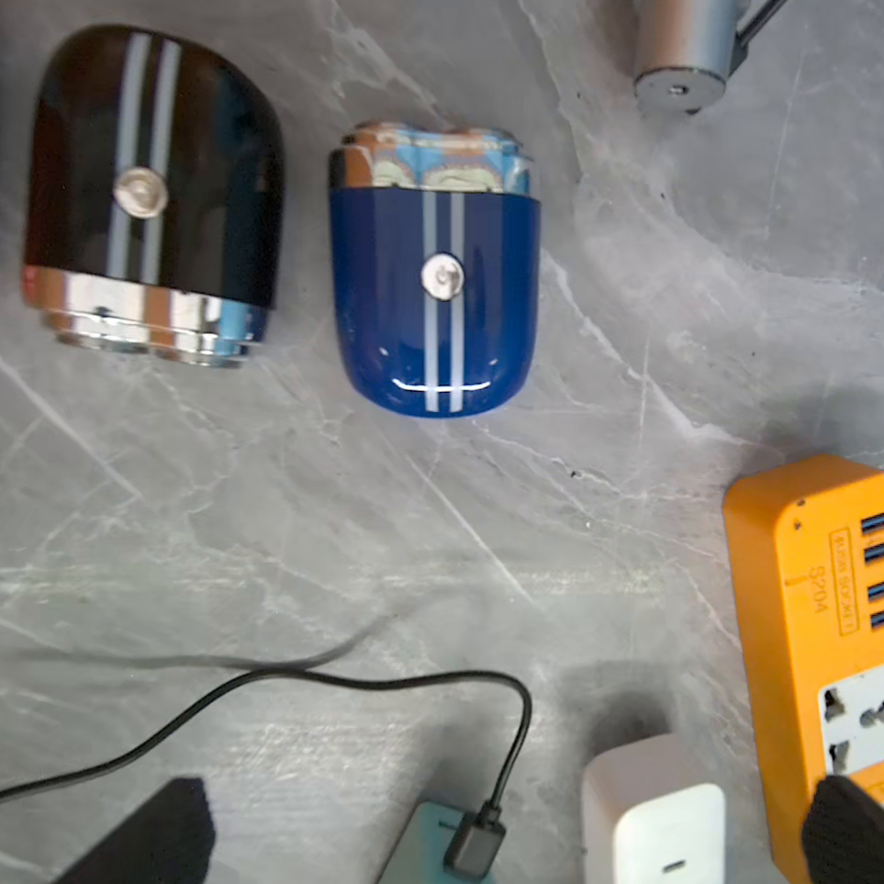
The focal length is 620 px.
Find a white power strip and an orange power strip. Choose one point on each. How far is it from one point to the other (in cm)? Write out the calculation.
White power strip: at (652, 805), depth ≈ 19.7 cm
Orange power strip: at (822, 560), depth ≈ 19.6 cm
Gap across the image ≈ 9.1 cm
Depth gap = 19.7 − 19.6 = 0.1 cm
Straight-line distance = √(gap across the image² + depth gap²) = √(9.1² + 0.1²) = 9.1 cm
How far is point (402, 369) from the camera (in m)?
0.162
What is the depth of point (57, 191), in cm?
13.9
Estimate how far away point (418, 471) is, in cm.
19.7
